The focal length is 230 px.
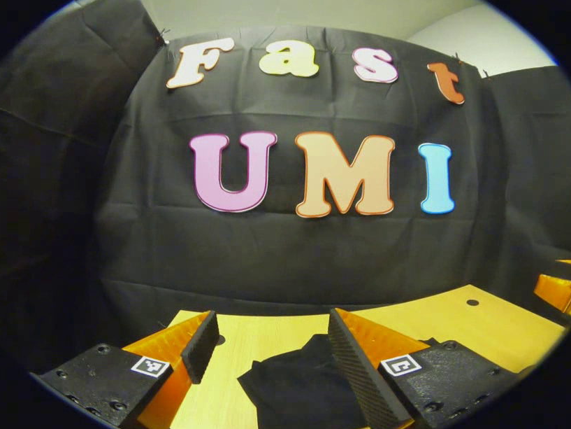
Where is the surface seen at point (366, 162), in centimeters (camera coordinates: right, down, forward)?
(25.8, -18.6, 65.1)

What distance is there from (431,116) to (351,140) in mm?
382

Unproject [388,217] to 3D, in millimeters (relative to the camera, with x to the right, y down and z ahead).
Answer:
(337, 15, 667)

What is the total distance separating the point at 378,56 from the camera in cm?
63.6

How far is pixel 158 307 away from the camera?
0.65 m

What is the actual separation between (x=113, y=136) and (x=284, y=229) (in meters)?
0.79

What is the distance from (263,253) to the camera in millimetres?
669

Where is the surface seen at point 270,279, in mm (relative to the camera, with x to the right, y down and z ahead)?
(-47, 234, 673)

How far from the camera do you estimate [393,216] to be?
0.67 meters

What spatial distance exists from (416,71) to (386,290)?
1010 mm

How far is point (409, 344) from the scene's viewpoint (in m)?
0.08

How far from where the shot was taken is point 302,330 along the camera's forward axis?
1.607 feet

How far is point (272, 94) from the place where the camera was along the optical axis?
0.67 meters

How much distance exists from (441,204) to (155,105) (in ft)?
3.94

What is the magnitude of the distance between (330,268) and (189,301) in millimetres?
495

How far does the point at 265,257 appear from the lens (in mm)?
669

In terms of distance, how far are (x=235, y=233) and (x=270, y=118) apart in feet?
1.45

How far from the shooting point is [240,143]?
67.6 cm
